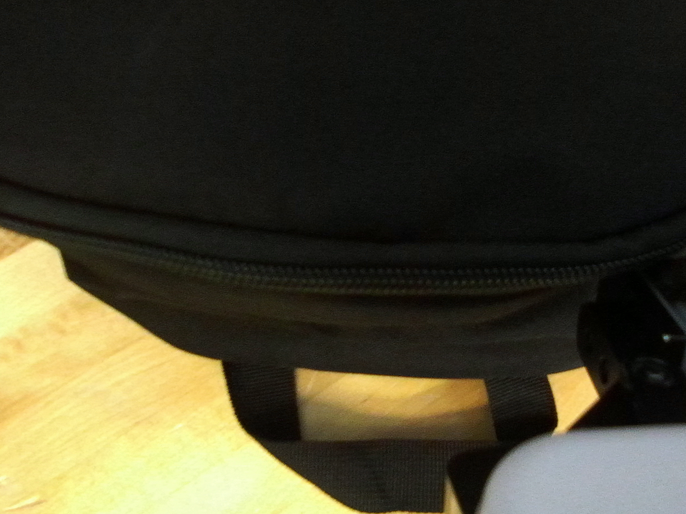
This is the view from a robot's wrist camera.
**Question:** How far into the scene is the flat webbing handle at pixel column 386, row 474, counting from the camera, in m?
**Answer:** Roughly 0.214 metres

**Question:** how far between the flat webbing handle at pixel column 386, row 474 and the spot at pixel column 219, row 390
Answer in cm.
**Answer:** Roughly 7.1 centimetres

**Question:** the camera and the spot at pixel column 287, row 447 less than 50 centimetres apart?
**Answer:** Yes

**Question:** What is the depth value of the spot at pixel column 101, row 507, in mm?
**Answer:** Roughly 222 millimetres

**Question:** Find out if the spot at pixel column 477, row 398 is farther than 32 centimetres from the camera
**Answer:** No

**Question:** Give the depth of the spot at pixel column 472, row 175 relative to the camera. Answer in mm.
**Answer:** Roughly 126 millimetres

